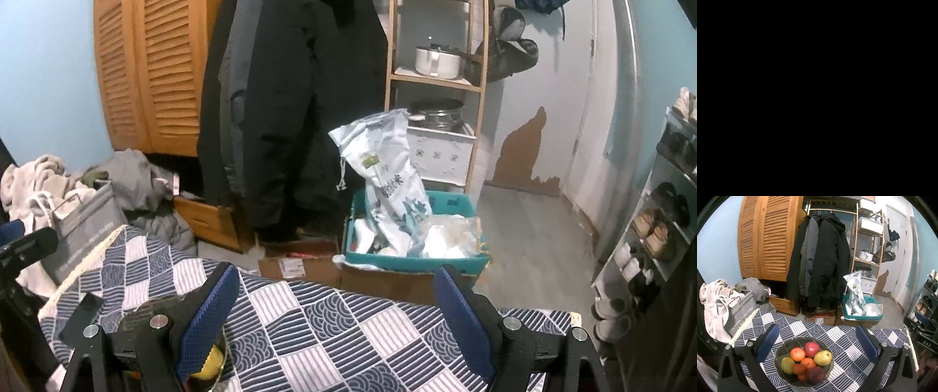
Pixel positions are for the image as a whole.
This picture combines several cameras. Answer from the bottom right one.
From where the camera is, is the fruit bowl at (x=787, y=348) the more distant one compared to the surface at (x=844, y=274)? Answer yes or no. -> no
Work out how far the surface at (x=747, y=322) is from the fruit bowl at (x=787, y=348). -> 0.30 m
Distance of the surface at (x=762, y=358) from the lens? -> 0.06 m
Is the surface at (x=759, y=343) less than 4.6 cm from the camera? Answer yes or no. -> no
